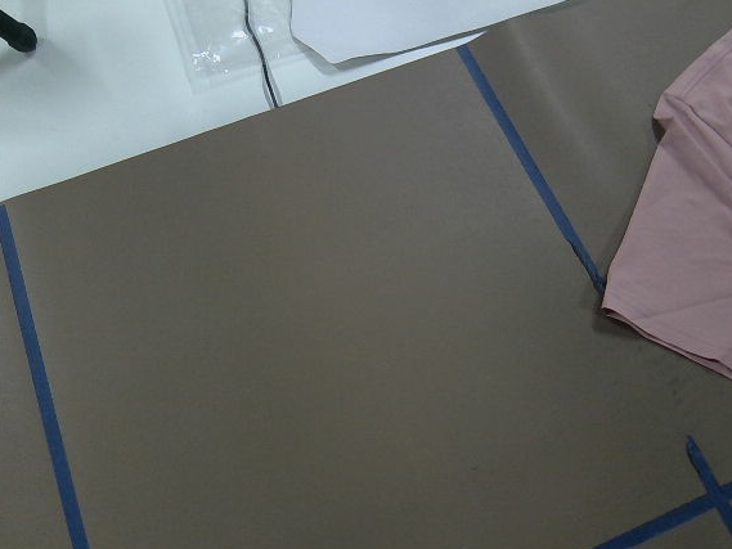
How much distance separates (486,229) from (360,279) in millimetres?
106

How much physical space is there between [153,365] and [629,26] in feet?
1.615

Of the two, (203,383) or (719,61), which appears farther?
(719,61)

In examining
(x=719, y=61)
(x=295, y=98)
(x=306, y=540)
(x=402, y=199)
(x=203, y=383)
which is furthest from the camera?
(x=295, y=98)

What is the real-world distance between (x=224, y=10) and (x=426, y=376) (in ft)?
1.539

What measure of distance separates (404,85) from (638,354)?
0.928 ft

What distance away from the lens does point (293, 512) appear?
1.284ft

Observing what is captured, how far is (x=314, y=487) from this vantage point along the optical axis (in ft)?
1.303

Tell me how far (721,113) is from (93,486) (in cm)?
56.6

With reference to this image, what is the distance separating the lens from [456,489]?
0.399 m

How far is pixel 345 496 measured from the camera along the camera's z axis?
1.297ft

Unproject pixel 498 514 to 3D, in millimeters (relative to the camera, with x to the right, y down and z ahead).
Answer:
(88, 159, 394)

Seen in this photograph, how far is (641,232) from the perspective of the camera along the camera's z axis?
46.8cm

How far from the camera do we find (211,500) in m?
0.393

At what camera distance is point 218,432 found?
0.408m

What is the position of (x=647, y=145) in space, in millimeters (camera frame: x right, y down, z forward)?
(231, -105, 496)

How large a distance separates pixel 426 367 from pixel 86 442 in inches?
9.47

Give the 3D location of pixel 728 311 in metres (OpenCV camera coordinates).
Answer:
(0.269, 0.028, 0.447)

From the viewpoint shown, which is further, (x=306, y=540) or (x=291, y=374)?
(x=291, y=374)

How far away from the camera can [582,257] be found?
0.460m

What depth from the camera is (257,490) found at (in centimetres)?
39.6

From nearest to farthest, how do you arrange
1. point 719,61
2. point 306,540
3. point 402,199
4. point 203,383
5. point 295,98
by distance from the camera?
point 306,540 < point 203,383 < point 402,199 < point 719,61 < point 295,98

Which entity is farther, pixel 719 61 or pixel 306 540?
pixel 719 61
